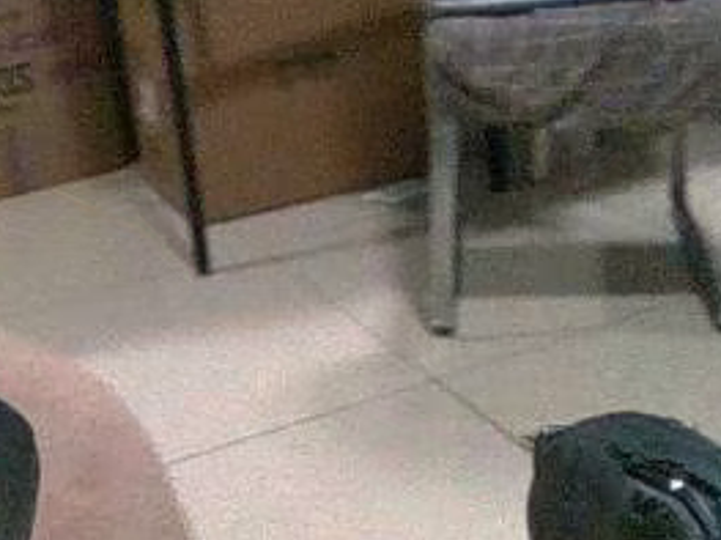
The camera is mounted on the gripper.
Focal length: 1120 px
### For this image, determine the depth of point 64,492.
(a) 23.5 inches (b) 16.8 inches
a

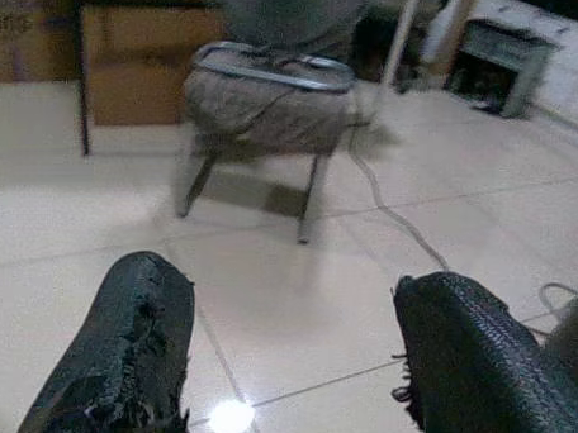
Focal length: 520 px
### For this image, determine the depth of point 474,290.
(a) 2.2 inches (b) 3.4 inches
b

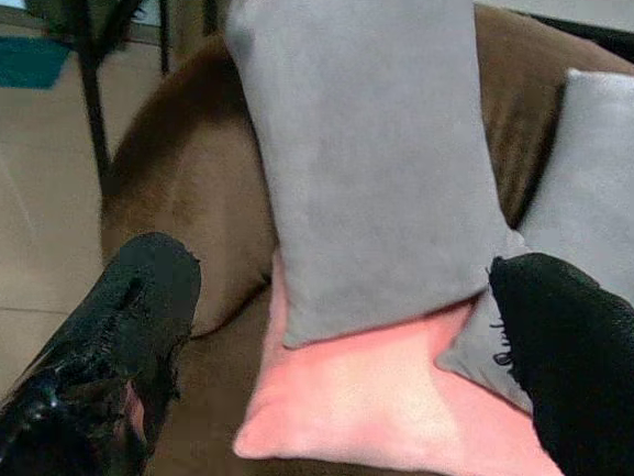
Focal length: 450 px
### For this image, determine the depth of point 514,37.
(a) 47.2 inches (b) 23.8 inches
b

